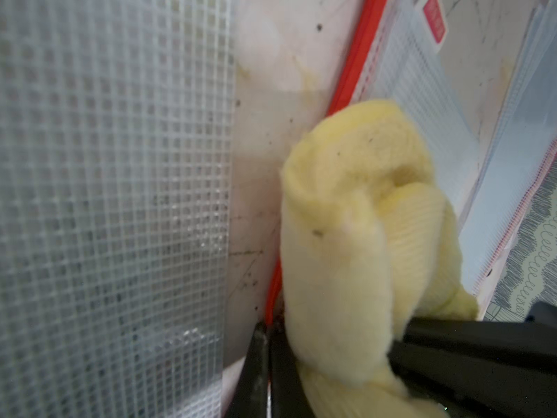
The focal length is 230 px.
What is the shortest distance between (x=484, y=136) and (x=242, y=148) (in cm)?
20.8

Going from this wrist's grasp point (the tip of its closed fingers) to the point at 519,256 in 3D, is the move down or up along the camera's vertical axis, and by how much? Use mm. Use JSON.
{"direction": "down", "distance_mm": 42}

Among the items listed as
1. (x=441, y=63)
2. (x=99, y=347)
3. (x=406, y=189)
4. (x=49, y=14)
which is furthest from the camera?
(x=441, y=63)

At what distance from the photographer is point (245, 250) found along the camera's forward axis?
3.06 inches

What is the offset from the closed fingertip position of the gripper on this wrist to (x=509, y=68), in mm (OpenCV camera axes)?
(172, -145, 79)

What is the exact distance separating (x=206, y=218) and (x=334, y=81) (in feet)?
0.20

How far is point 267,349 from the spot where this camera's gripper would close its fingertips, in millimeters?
17

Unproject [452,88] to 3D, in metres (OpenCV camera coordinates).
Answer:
(0.096, -0.063, 0.132)

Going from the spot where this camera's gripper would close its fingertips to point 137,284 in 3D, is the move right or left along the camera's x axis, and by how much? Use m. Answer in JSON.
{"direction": "left", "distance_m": 0.033}

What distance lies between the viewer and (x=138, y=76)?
0.155ft

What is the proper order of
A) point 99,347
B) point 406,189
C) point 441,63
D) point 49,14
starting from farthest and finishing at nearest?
point 441,63 > point 406,189 > point 99,347 > point 49,14

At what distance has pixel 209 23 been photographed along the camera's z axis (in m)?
0.05

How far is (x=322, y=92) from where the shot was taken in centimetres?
7.8

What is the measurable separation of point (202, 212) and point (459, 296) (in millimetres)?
105

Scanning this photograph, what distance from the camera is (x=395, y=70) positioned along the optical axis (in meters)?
0.10

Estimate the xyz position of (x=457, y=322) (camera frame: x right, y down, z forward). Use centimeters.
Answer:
(6.8, 4.1, 9.3)

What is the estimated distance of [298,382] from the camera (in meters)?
0.07

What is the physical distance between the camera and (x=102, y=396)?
0.06 meters

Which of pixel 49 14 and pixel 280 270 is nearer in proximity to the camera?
pixel 49 14

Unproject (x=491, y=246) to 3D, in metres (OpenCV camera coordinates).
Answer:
(0.281, 0.046, 0.322)

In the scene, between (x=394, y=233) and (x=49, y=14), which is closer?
(x=49, y=14)

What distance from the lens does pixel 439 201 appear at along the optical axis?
0.264 feet

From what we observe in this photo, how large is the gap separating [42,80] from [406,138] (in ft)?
0.31

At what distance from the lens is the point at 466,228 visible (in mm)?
226

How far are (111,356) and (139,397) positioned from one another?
0.02 m

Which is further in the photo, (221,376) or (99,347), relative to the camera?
(221,376)

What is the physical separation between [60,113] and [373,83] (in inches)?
3.77
